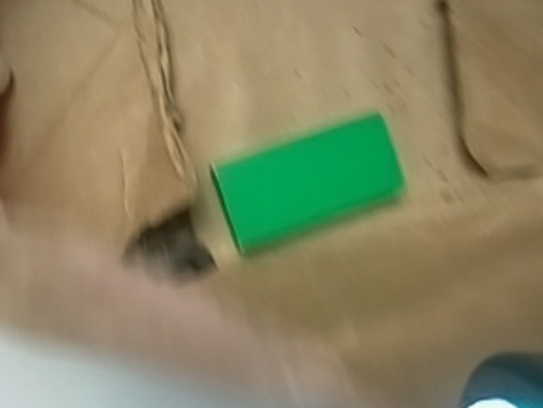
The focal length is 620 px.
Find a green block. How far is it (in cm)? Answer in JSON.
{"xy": [334, 173], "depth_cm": 20.9}
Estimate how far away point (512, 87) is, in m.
0.219
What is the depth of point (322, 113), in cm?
21.6
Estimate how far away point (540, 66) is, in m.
0.221
